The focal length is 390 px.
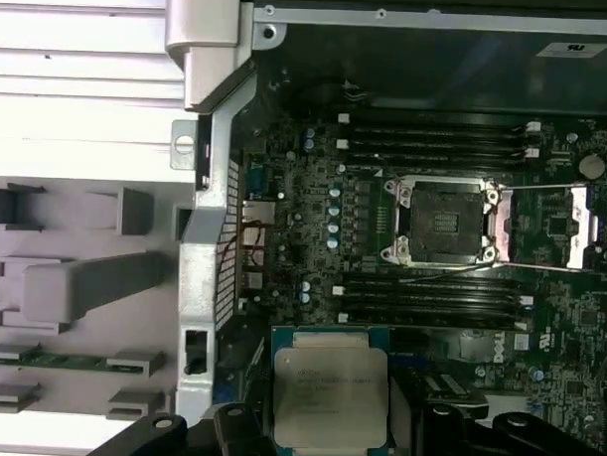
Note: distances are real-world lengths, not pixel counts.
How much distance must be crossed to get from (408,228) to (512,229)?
8.6 centimetres

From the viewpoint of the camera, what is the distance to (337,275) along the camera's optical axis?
1.072ft

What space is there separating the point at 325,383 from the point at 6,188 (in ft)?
1.018

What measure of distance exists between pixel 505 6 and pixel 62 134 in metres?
0.353

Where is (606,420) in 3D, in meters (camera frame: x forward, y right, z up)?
(0.318, 0.251, -0.160)

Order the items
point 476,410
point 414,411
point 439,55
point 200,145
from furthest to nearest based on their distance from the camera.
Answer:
point 476,410
point 439,55
point 200,145
point 414,411

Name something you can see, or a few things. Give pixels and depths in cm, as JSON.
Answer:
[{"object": "cpu", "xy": [331, 388], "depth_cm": 14.2}]

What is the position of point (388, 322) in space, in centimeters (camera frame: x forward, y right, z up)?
(32.2, 7.0, -7.8)

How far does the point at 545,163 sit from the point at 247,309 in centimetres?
27.2

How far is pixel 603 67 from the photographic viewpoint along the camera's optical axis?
0.227 m

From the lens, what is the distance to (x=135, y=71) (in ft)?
1.138

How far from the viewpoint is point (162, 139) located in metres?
0.346

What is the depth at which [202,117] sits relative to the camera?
193 mm

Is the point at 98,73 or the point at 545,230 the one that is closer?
the point at 545,230

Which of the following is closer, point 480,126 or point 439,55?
point 439,55

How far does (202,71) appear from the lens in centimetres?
18.0

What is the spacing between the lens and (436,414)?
0.106m

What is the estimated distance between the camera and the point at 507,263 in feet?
1.037
